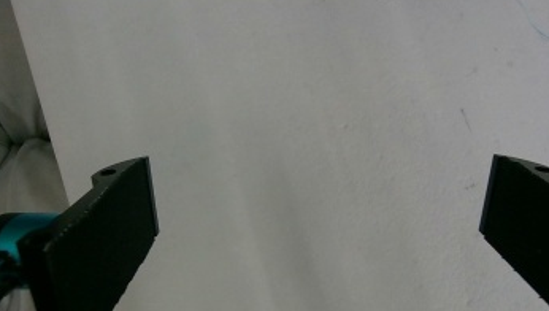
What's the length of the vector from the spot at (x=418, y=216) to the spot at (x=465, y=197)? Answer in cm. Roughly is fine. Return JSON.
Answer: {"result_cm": 3}
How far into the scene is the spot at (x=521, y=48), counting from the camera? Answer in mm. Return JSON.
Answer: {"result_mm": 206}
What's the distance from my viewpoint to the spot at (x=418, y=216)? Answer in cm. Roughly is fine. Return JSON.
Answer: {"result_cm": 20}
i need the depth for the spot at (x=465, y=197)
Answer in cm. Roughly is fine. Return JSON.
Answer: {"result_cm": 20}
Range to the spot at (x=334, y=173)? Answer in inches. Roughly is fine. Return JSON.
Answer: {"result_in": 8}
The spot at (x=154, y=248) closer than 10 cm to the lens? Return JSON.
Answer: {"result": false}
